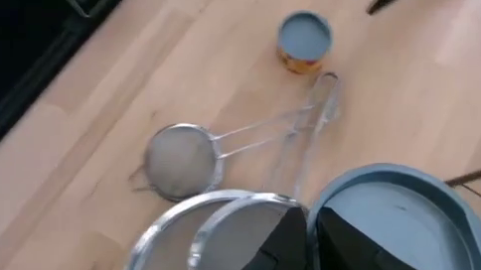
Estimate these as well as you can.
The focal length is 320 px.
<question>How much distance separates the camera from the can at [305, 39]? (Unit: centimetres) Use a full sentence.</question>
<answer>The can at [305, 39] is at a depth of 37.1 cm.</answer>
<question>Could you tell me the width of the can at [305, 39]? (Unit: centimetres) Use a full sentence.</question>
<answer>The can at [305, 39] has a width of 6.0 cm.</answer>
